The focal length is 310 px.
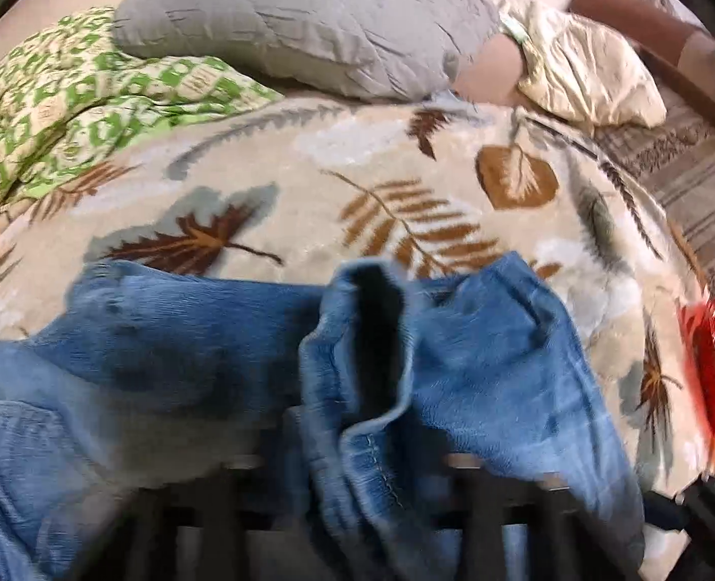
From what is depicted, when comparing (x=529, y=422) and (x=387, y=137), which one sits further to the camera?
(x=387, y=137)

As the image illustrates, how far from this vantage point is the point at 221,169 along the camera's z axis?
23.7 centimetres

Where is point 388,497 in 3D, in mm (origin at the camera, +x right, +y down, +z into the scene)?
(10, 62, 78)

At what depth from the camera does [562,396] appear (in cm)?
11.0

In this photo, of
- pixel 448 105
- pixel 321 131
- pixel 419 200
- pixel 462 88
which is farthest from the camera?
pixel 462 88

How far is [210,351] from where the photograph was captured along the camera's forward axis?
9.9 centimetres

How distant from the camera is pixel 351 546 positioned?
0.235 feet

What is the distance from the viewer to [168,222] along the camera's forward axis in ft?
0.637

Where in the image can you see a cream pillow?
[587,72]

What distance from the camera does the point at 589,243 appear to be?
238mm

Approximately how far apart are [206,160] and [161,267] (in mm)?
133

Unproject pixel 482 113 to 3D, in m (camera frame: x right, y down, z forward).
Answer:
(0.193, -0.278, 0.397)

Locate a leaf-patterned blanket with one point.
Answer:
[299,189]

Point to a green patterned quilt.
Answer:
[71, 108]

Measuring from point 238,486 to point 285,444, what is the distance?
0.073 ft

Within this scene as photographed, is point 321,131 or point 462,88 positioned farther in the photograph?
point 462,88

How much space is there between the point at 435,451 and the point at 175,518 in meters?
0.073

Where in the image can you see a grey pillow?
(309, 32)

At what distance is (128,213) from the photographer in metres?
0.198

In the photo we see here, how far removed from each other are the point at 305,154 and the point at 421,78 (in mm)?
198

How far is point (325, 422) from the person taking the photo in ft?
0.283
